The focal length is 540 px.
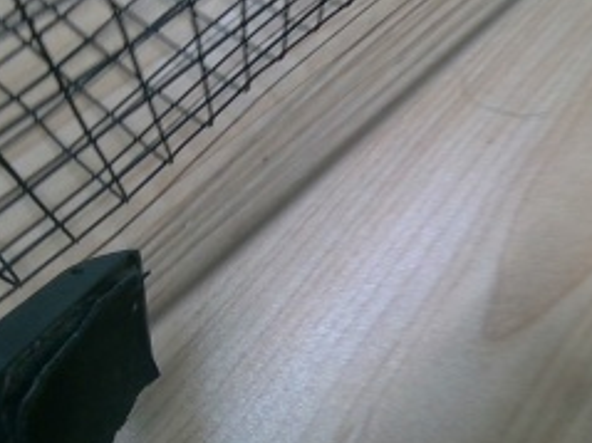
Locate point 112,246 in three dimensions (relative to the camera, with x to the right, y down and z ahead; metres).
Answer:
(-0.043, 0.006, 0.130)

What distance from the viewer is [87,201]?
5.29 inches

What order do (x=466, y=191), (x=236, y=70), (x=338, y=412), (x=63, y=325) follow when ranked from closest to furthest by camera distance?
(x=63, y=325) → (x=338, y=412) → (x=466, y=191) → (x=236, y=70)

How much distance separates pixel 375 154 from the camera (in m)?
0.138

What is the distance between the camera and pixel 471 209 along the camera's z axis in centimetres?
12.9

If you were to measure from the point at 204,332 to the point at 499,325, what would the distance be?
0.064 meters

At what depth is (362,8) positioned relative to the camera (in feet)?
0.533

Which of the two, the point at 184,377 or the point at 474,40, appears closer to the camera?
the point at 184,377

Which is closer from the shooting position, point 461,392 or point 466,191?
point 461,392

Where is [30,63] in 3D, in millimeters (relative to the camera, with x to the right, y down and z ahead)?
(-75, -45, 159)

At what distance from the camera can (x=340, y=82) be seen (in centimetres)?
14.9

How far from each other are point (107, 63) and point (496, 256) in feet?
0.353

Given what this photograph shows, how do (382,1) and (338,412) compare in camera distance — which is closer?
(338,412)

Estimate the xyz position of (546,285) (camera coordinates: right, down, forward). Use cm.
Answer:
(5.7, 1.5, 11.8)

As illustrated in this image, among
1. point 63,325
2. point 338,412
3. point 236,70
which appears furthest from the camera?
point 236,70

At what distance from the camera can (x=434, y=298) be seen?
118 mm

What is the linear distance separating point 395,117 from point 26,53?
0.108 m

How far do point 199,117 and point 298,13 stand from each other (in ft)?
0.153

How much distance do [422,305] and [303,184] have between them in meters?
0.042

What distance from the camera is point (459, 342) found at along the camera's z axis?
0.370 ft

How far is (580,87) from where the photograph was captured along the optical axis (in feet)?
0.478

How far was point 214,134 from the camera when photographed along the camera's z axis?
5.64 inches

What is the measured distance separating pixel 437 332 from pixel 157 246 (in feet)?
0.220
